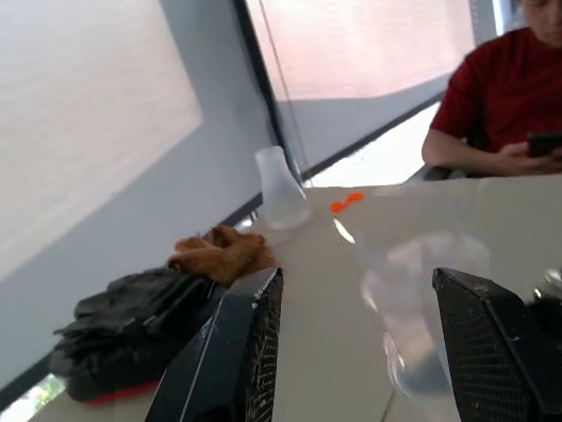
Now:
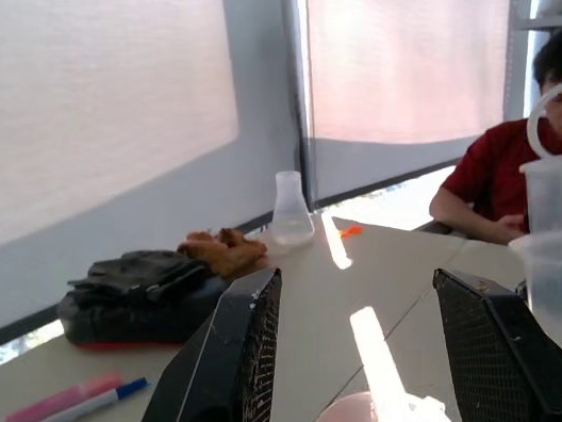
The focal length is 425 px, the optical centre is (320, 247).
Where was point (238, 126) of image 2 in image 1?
[201, 109]
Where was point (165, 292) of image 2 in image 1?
[165, 321]
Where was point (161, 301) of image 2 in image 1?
[163, 331]
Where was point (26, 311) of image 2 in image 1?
[21, 364]
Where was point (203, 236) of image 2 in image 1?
[193, 242]
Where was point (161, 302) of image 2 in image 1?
[163, 333]
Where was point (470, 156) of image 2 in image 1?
[454, 88]
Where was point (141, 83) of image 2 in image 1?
[80, 85]
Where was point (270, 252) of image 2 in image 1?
[269, 241]
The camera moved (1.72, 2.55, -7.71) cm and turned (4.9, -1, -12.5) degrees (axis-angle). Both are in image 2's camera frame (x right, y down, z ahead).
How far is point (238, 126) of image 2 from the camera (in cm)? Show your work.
Same point in image 1: (201, 109)
Lens distortion: small
With the camera's turn undone = (201, 109) rotated by (-4.9, 1, 12.5) degrees = (240, 128)
Parallax in x = 240 - 238 = 2 px, too small to triangulate
Depth by eye: about 107.6 cm
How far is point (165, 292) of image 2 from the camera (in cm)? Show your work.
Same point in image 1: (165, 321)
Lens distortion: small
With the camera's turn undone = (165, 321) rotated by (-4.9, 1, 12.5) degrees = (155, 323)
Parallax in y = 323 - 292 = 31 px
Pixels from centre = 323 - 247 = 76 px
Depth = (focal length * move down - pixels from centre * move ahead) / parallax = (425 * 2.55 - 76 * (-7.71)) / 31 = (1083.75 - (-585.96)) / 31 = 1669.71 / 31 = 53.9 cm
